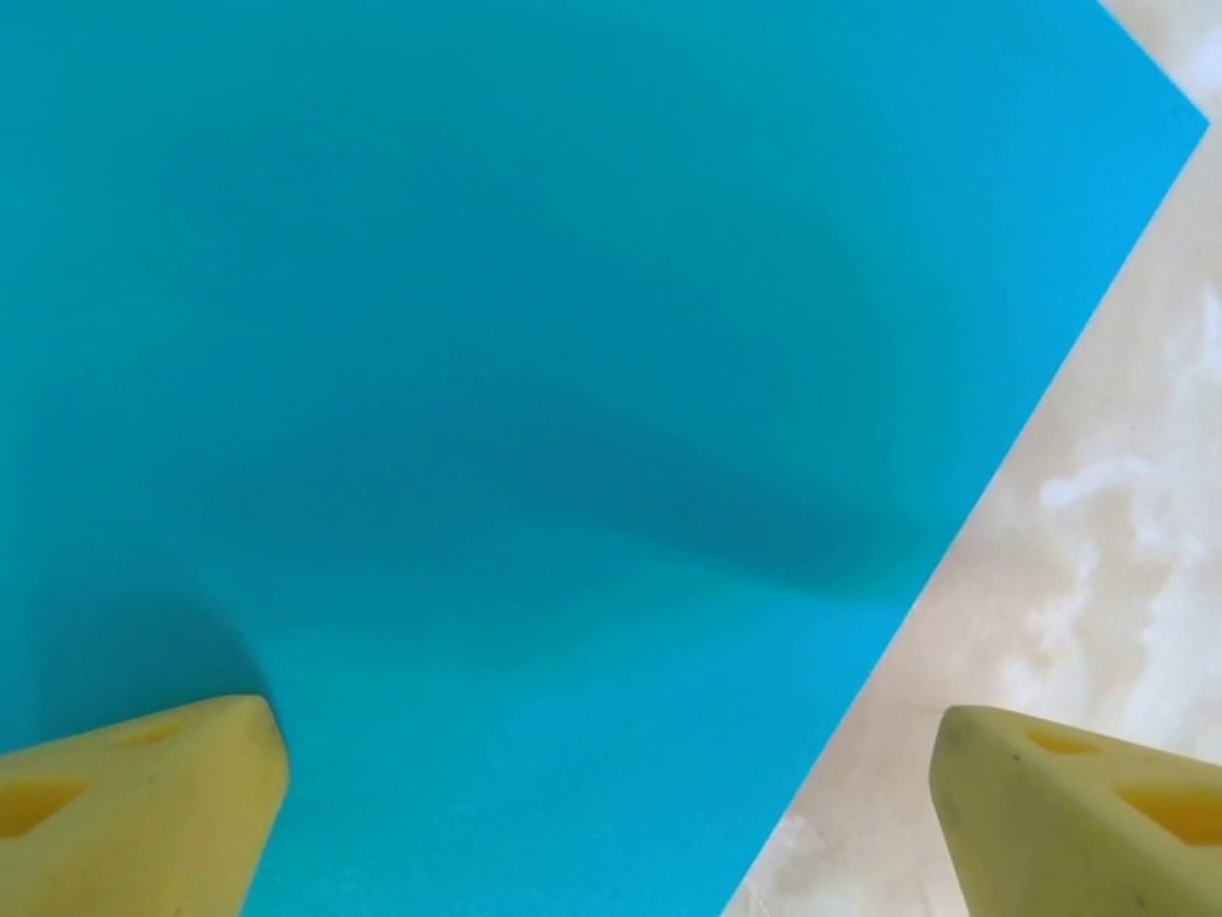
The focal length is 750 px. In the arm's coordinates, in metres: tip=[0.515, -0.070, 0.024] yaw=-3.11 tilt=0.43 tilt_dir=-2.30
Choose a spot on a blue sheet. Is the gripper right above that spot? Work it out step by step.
Blue sheet: pixel (520, 386)
Going straight down, the gripper lands at: (586, 709)
Error right in the image ≈ -0.009 m
Error up in the image ≈ 0.043 m
Image right, in the arm's axes = (cos(yaw), sin(yaw)) = (cos(-3.11), sin(-3.11)) = (-1.000, -0.032)
Image up, in the arm's axes = (-sin(yaw), cos(yaw)) = (0.032, -1.000)
Move = error right × image right + error up × image up = -0.009 × (-1.000, -0.032) + 0.043 × (0.032, -1.000) = (0.010, -0.043) m
Target = tip + move = (0.515, -0.070) + (0.010, -0.043) = (0.525, -0.113) m
Length of the move = √(0.010² + (-0.043)²) = 0.044 m
Lined up (within 0.02 m)? 0.044 ≥ 0.02, so no
